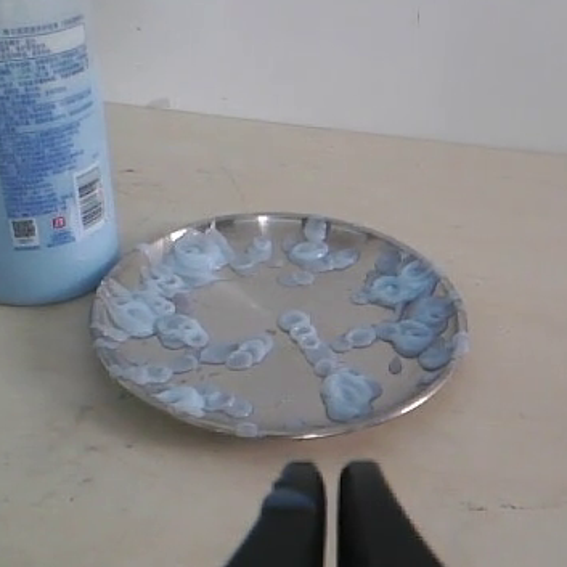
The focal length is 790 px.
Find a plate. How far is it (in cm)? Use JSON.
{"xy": [265, 323], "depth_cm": 44.2}
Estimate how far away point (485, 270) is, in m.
0.506
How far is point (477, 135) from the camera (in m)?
0.668
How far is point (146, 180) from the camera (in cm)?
58.0
